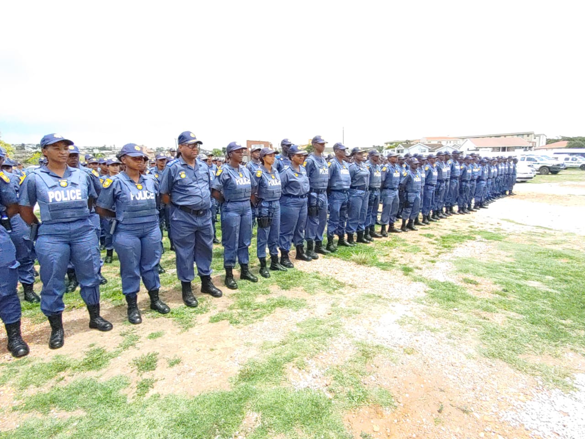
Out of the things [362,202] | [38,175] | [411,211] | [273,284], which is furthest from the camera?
[411,211]

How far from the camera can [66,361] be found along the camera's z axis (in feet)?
10.1

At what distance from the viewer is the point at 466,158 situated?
11953 millimetres

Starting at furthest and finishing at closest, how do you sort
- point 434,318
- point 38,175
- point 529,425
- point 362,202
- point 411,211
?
point 411,211
point 362,202
point 434,318
point 38,175
point 529,425

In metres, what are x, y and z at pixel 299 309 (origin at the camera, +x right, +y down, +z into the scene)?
(0.09, 1.12, 4.09)

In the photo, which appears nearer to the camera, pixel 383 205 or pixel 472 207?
pixel 383 205

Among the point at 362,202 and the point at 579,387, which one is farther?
the point at 362,202

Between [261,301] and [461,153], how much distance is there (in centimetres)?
1110

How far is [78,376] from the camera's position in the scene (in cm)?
285

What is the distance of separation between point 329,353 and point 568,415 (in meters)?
1.85

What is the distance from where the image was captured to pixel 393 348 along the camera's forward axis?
3.27 metres

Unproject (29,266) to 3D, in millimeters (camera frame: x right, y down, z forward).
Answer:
(-3735, 672, 4699)

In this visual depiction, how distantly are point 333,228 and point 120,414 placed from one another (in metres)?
5.13

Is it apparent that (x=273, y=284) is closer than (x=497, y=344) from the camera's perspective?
No

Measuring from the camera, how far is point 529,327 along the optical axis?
12.2 feet

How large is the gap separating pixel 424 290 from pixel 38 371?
4.55 meters

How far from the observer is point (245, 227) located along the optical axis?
486 centimetres

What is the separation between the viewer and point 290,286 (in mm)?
4887

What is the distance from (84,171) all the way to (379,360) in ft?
11.8

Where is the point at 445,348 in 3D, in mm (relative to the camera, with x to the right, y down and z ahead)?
(1520, 1280, 3291)

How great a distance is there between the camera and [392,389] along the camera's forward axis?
2693mm

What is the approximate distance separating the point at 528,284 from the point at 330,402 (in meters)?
4.16

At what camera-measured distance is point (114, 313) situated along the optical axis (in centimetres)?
410
